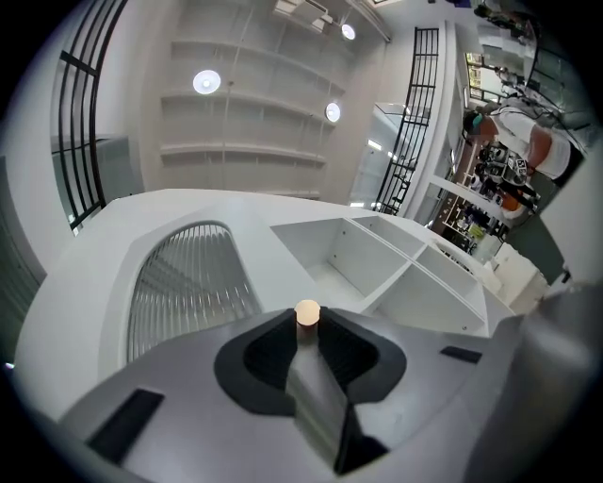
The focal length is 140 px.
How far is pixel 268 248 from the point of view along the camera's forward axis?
17.3cm

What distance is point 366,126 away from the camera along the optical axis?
3830mm

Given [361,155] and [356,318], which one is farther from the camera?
[361,155]

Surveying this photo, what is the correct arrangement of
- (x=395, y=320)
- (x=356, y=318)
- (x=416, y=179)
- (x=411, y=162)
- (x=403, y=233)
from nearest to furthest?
(x=356, y=318), (x=395, y=320), (x=403, y=233), (x=416, y=179), (x=411, y=162)

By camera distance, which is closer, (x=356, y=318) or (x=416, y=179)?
(x=356, y=318)

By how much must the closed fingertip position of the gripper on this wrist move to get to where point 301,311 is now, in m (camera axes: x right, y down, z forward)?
(-0.012, 0.006, 0.001)

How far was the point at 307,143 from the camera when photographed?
4.291 metres

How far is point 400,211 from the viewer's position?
11.689ft

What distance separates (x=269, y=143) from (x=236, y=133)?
1.023m

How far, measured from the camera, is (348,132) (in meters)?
4.215

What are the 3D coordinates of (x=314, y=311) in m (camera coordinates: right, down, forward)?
(0.007, 0.060, 0.110)

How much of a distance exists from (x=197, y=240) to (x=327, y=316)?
253 millimetres

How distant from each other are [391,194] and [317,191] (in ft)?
9.219

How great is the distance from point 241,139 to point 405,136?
15.607 feet

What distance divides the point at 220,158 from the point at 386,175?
4.850 metres

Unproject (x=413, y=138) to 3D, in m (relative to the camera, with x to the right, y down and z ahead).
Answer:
(3.340, -3.167, 3.221)

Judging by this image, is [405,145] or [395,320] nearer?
[395,320]

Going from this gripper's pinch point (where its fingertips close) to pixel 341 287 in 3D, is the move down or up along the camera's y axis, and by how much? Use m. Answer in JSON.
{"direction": "down", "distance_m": 0.147}

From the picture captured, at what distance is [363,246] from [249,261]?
47.4 centimetres

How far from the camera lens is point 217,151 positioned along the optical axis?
9.904ft

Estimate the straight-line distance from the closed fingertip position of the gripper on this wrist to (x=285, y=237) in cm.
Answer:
36.3

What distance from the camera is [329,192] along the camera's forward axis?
5.724 metres

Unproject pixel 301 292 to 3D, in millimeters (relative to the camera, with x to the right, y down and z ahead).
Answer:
(-4, 53, 138)

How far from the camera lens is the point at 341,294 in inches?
21.32

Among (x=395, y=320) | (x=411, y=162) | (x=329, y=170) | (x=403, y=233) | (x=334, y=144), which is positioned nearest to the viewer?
(x=395, y=320)

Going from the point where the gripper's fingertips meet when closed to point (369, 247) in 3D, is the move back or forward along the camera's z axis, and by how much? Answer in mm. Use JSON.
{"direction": "forward", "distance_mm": 399}

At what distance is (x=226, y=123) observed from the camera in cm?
274.3
